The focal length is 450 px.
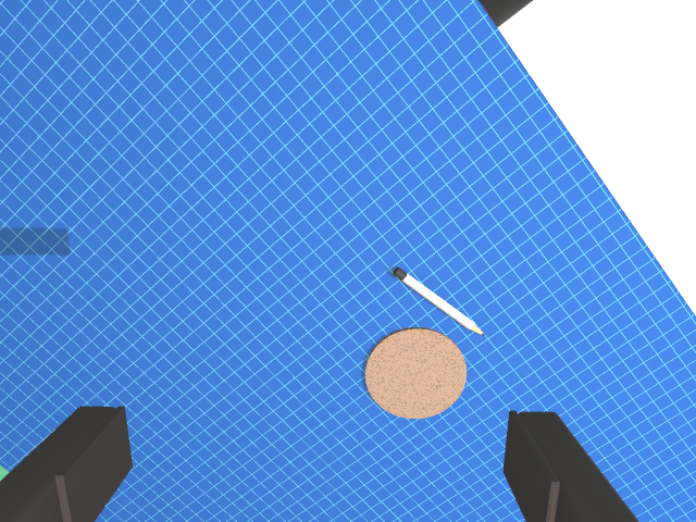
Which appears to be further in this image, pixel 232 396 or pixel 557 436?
pixel 232 396

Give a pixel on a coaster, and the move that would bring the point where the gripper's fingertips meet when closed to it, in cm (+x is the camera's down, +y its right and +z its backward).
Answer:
(415, 373), offset (5.6, 7.2, -29.2)

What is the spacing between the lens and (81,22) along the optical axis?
0.345 metres

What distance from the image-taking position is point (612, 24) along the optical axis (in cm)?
95.3

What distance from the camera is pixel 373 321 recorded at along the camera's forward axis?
0.407 metres

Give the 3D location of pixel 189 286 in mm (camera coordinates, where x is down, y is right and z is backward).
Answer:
(23, -143, -403)

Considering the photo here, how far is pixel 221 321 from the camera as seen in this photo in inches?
16.20

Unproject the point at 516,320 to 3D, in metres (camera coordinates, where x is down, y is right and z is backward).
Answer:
(0.054, 0.152, -0.403)

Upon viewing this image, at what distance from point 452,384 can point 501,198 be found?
0.581 ft

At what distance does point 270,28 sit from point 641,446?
0.509m

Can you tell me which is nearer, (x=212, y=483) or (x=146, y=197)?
(x=146, y=197)

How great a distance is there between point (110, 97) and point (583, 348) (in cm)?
46.3

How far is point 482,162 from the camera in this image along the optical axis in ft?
1.198

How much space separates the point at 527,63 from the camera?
3.211 feet

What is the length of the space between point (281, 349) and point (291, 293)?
0.190 ft

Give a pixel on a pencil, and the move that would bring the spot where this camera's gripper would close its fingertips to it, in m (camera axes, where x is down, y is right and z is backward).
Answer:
(436, 300), offset (-0.014, 0.087, -0.268)

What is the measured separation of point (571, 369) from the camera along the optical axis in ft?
1.361

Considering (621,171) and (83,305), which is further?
(621,171)

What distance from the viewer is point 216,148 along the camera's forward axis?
0.368 meters
